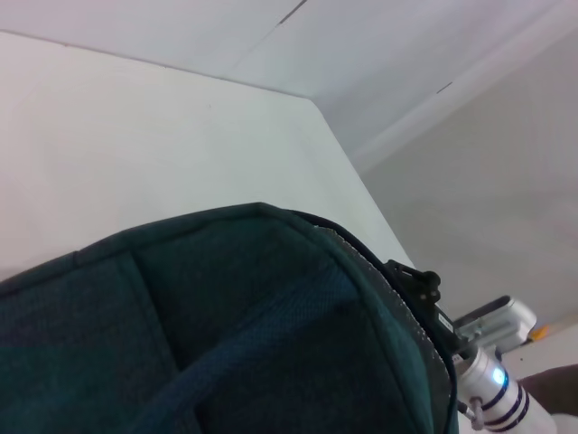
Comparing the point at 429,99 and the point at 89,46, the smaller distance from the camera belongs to the point at 89,46.
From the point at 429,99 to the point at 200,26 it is 0.810m.
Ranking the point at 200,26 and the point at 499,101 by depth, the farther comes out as the point at 499,101.
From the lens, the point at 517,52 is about 1.266m away.
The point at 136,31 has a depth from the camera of 0.520m.
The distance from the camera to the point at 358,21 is 0.715m.
